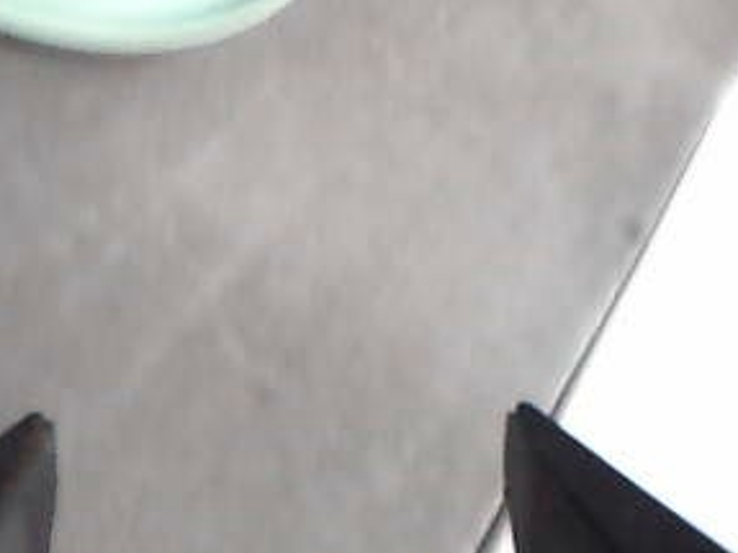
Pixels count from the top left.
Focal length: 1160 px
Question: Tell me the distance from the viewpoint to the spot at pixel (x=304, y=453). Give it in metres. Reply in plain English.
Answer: From the viewpoint of this photo, the spot at pixel (x=304, y=453) is 0.360 m away.

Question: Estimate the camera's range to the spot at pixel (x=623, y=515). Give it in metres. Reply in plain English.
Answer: Looking through the camera, the spot at pixel (x=623, y=515) is about 0.100 m away.

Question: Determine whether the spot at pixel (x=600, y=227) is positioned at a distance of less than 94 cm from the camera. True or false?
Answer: True.

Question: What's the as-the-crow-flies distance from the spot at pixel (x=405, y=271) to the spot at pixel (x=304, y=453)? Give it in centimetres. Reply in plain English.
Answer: The 3D distance between the spot at pixel (x=405, y=271) and the spot at pixel (x=304, y=453) comes to 7.5 cm.

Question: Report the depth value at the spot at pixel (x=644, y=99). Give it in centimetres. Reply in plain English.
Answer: The spot at pixel (x=644, y=99) is at a depth of 47.8 cm.

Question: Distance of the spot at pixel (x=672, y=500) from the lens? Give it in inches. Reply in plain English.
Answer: The depth of the spot at pixel (x=672, y=500) is 16.0 in.

